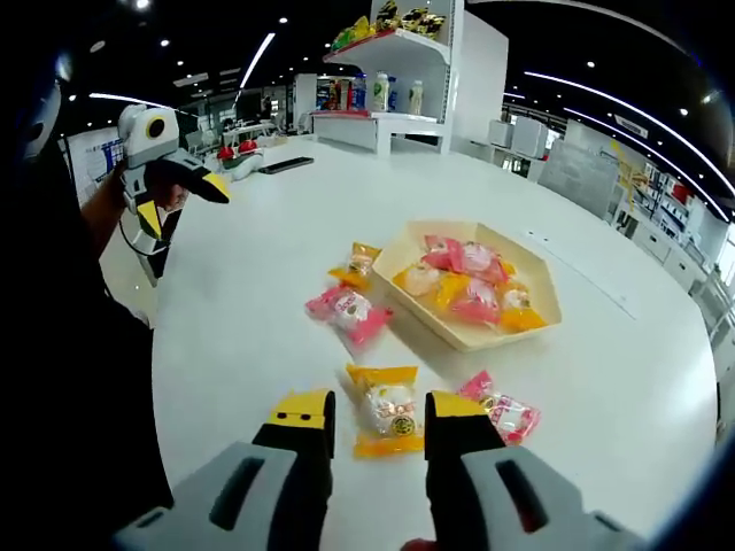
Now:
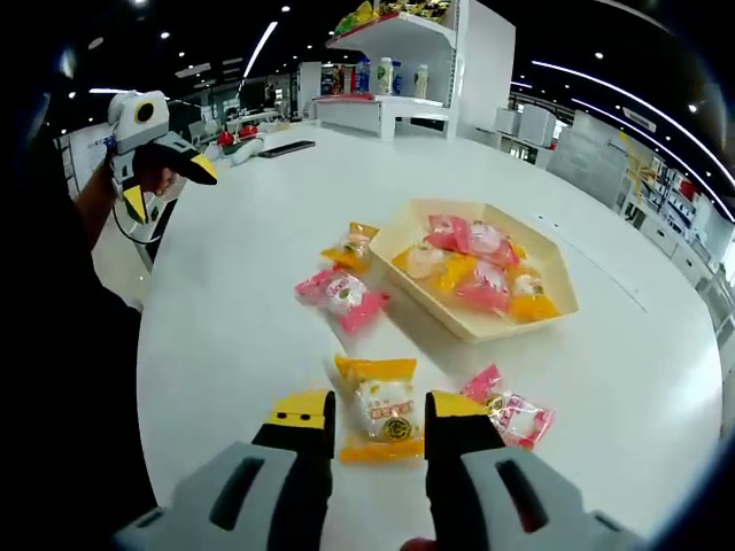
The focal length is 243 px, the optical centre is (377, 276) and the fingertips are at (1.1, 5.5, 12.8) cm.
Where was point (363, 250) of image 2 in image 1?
[367, 270]
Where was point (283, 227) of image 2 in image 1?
[288, 246]
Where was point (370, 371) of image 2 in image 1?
[378, 377]
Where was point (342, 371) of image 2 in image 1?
[354, 377]
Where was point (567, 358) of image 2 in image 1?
[553, 364]
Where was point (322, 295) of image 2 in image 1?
[331, 311]
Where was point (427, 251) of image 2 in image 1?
[424, 271]
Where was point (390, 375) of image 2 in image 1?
[396, 380]
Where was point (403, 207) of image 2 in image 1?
[400, 228]
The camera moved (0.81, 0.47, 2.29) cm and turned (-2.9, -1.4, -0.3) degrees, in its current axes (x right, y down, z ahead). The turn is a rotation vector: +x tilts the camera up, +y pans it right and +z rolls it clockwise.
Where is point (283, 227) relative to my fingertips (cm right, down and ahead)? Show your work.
Match in image 1: (288, 246)
Lens distortion: too large to triangulate
Depth by eye: about 28.5 cm
Right of the camera: about -11.9 cm
Down from the camera: about -6.2 cm
From the fingertips = (right, down, depth) - fingertips = (-11.9, -6.2, 28.5) - (1.1, 5.5, 12.8) = (-13.0, -11.7, 15.7) cm
Between the fingers? no
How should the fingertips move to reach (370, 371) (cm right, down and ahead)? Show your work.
Match in image 1: (378, 377)
Lens distortion: too large to triangulate
Depth by eye: about 13.6 cm
Right of the camera: about -0.4 cm
Down from the camera: about 5.6 cm
From the fingertips = (right, down, depth) - fingertips = (-0.4, 5.6, 13.6) - (1.1, 5.5, 12.8) = (-1.5, 0.1, 0.8) cm
Between the fingers? maybe
